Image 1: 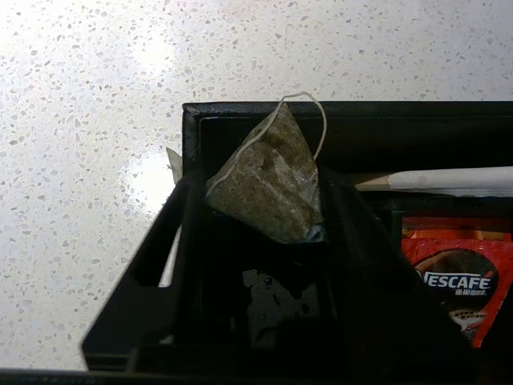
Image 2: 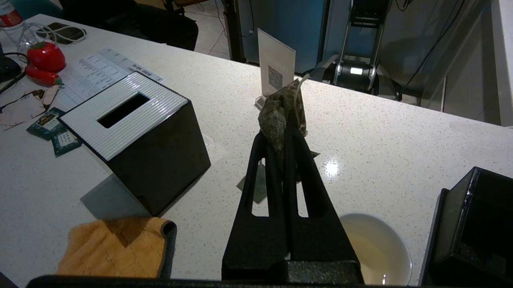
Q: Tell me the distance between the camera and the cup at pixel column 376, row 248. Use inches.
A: 12.0
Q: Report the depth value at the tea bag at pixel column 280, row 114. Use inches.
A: 4.4
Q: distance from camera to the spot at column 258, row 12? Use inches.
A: 67.7
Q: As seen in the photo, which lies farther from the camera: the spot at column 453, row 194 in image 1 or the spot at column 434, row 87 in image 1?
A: spot at column 434, row 87 in image 1
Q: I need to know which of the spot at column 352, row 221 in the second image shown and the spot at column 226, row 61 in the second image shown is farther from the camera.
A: spot at column 226, row 61 in the second image shown
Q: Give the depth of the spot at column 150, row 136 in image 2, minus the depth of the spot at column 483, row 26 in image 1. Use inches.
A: 2.8
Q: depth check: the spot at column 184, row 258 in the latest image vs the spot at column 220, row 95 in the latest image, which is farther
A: spot at column 220, row 95 in the latest image
